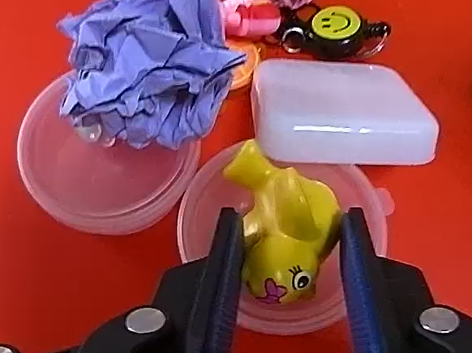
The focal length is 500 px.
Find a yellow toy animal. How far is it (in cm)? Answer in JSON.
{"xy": [293, 222], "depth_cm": 11.7}
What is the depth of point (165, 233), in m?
0.16
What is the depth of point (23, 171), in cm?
13.7
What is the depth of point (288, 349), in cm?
14.1
